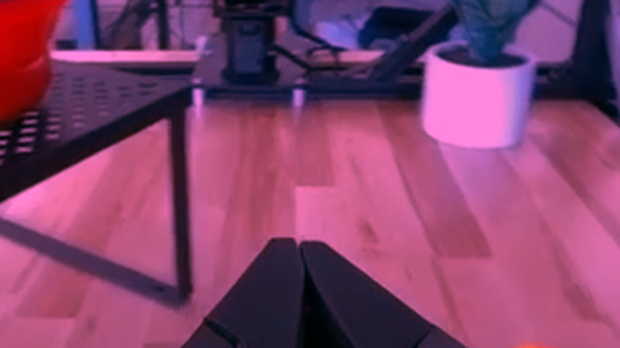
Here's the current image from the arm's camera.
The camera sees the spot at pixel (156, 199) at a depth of 52 centimeters.
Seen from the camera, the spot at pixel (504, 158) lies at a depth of 61 centimeters.
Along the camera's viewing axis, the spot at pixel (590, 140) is 65 centimeters out.
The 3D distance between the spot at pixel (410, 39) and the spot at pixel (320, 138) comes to 17 centimeters.
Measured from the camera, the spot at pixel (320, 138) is 64 centimeters away.
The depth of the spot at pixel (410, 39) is 73 centimeters.
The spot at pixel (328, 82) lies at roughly 73 centimeters from the camera.
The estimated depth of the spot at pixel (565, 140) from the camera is 65 centimeters.
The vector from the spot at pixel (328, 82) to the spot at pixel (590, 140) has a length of 26 centimeters.
